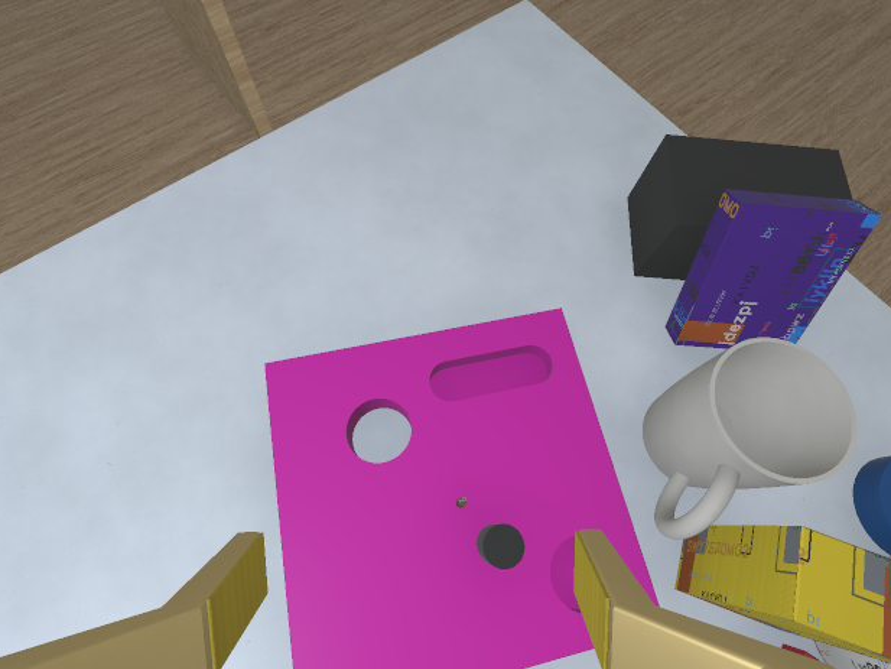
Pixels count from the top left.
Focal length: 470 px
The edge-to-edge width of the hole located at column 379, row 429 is 3.7 cm.
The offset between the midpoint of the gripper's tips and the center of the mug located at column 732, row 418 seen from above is 18.0 cm.
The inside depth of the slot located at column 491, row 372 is 1.5 cm.
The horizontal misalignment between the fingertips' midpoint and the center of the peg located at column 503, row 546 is 3.8 cm.
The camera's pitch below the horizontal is 68°.
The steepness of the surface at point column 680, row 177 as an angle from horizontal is 0°.
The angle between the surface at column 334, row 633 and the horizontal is 0°.
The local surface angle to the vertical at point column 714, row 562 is 0°.
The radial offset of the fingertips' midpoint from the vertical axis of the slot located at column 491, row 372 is 10.2 cm.
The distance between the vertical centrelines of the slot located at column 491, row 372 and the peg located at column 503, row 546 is 9.6 cm.
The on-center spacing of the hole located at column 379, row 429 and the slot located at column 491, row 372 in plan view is 7.5 cm.
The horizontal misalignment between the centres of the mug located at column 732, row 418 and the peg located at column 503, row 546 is 14.5 cm.
